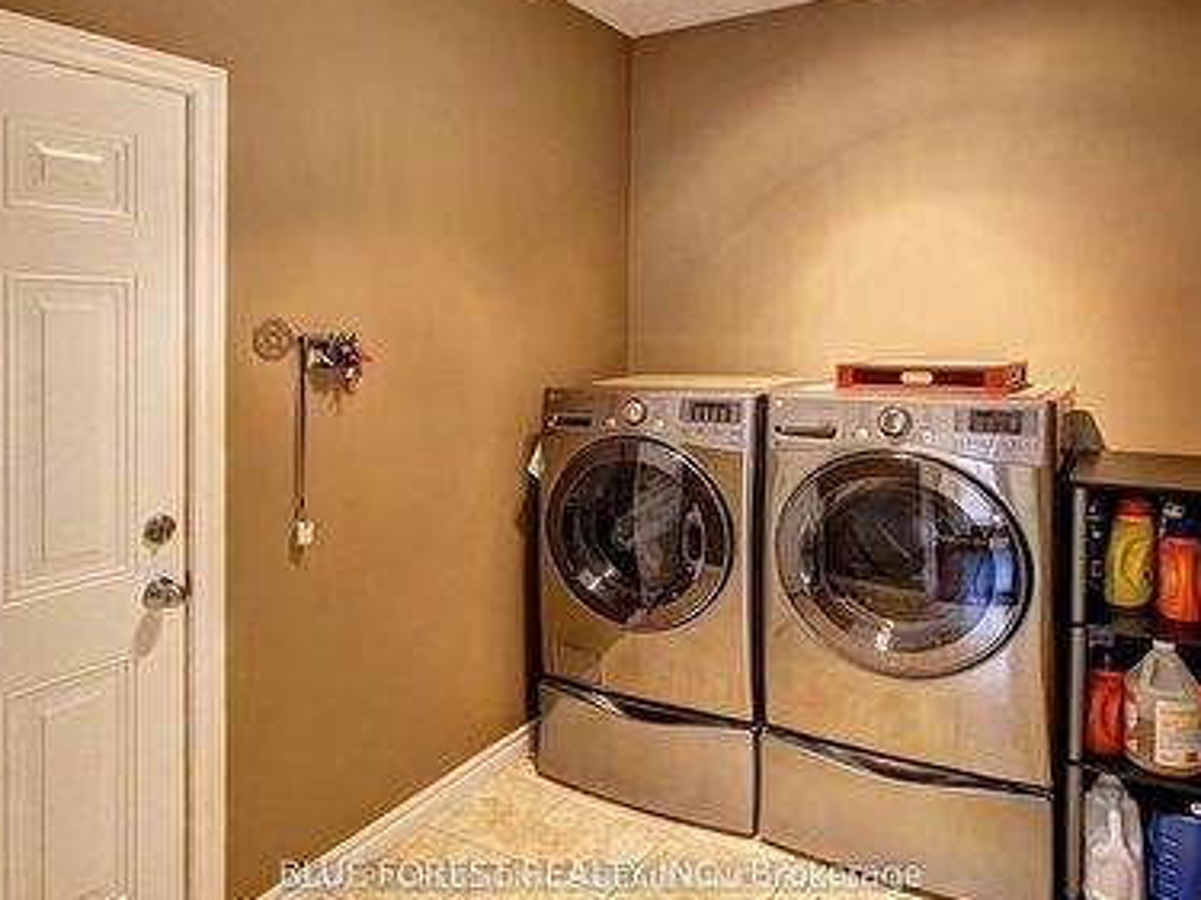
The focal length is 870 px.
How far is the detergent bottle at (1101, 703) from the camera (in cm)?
215.4
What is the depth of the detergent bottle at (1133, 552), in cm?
218.6
